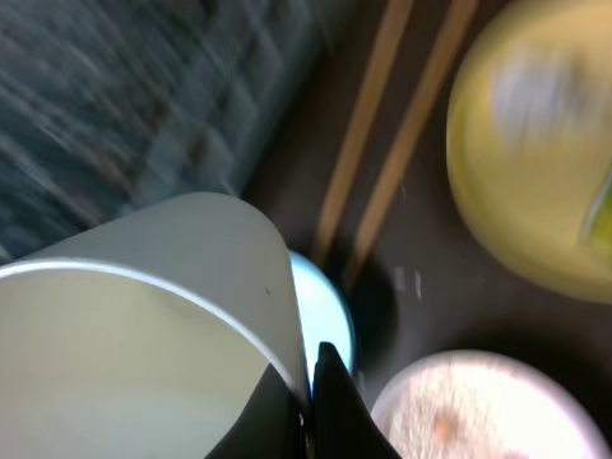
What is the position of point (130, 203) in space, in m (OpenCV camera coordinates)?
(-0.168, -0.025, 0.392)

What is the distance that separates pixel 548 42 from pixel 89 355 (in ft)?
0.986

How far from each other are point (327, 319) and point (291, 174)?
12.2cm

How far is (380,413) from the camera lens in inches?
10.40

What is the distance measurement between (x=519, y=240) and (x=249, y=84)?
0.208m

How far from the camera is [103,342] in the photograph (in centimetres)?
13.2

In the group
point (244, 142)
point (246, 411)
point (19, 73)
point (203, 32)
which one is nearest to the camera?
point (246, 411)

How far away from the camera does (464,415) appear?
0.855 ft

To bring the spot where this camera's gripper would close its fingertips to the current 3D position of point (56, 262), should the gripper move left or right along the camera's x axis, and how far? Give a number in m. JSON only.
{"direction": "left", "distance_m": 0.045}

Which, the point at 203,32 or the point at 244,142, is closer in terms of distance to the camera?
the point at 244,142

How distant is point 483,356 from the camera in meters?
0.253

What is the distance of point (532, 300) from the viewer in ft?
0.842

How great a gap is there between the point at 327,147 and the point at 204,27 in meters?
0.173

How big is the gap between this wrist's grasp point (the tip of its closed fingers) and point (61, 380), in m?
0.077

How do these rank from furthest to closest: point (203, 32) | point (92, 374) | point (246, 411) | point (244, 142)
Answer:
point (203, 32) > point (244, 142) > point (92, 374) > point (246, 411)

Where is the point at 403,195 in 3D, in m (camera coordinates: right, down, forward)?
(0.070, -0.024, 0.297)

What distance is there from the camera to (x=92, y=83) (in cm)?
43.1

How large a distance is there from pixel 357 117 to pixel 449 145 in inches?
3.10

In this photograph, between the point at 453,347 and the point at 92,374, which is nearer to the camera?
the point at 92,374

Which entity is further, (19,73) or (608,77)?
(19,73)

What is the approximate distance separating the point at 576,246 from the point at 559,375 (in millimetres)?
77

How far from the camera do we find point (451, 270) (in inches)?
10.94

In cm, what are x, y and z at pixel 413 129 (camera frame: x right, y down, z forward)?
(7.8, -7.3, 30.0)

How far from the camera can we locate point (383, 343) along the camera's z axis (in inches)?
11.43

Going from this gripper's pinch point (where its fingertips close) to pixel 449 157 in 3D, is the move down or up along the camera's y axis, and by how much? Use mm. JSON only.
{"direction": "up", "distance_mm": 81}

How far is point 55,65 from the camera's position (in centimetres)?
46.2

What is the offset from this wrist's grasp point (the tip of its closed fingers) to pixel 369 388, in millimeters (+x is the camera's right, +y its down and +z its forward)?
(45, 77, 195)
